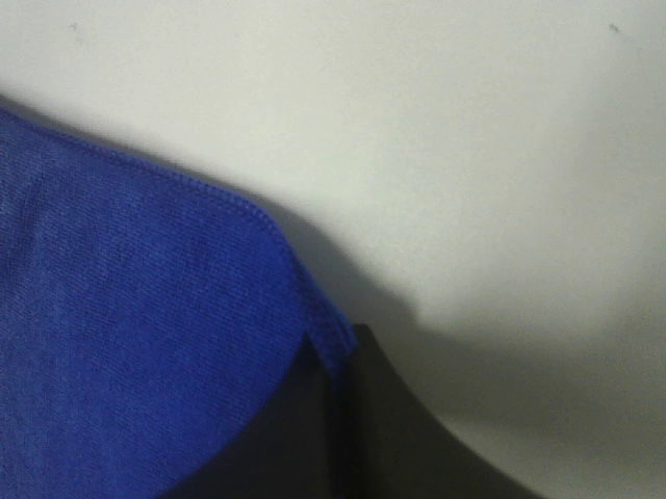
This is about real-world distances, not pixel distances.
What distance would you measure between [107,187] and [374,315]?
0.255 ft

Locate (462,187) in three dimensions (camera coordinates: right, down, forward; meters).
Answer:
(0.027, -0.009, 0.108)

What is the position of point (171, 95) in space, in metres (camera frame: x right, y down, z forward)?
(-0.041, -0.035, 0.133)

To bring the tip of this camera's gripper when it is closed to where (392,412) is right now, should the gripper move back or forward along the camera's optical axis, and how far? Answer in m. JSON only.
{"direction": "back", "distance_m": 0.039}

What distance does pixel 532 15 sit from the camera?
0.10m

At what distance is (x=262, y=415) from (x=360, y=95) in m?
0.07

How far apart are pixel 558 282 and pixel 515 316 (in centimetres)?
1.1

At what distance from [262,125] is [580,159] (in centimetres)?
6.9

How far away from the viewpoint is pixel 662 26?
0.09m

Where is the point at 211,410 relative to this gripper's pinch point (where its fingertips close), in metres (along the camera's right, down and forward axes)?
(-0.031, 0.014, 0.012)

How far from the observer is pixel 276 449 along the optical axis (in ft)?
0.23

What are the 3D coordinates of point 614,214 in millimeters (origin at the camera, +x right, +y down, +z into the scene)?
(52, -3, 98)

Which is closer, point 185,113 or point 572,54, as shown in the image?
point 572,54

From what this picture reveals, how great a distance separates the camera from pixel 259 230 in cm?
12.3

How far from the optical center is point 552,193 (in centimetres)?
10.2

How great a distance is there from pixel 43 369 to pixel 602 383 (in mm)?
146

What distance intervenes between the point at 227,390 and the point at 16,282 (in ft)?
0.24

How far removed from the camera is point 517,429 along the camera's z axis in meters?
0.11

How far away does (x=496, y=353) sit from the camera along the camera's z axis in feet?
0.36

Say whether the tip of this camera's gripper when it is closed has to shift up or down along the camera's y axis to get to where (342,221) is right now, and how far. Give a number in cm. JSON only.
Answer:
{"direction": "up", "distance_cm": 3.3}

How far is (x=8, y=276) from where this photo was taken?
0.504 ft

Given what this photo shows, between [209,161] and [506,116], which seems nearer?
[506,116]

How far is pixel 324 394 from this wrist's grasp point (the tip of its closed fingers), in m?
0.03

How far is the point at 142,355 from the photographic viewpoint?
140 millimetres

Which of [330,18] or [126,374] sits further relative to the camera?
[126,374]
